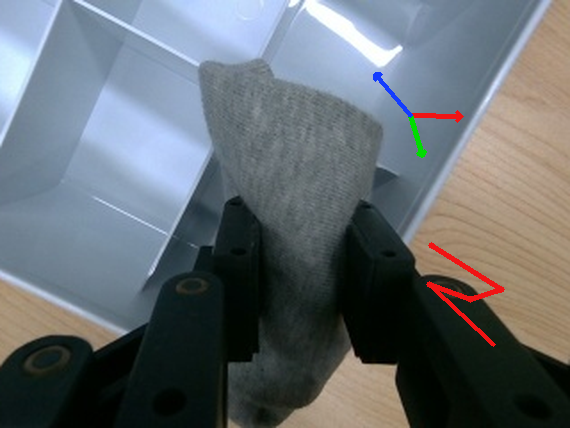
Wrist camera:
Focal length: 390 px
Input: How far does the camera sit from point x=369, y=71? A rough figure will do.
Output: 181mm.
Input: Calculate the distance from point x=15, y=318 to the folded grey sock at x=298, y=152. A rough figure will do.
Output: The distance is about 184mm.
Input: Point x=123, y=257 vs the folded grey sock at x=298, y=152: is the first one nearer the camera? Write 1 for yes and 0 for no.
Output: 0
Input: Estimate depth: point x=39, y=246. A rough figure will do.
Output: The depth is 125mm.
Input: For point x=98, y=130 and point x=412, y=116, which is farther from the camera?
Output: point x=98, y=130
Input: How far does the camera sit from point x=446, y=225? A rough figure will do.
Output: 196mm from the camera.
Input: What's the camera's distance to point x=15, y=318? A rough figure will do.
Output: I'd say 186mm.
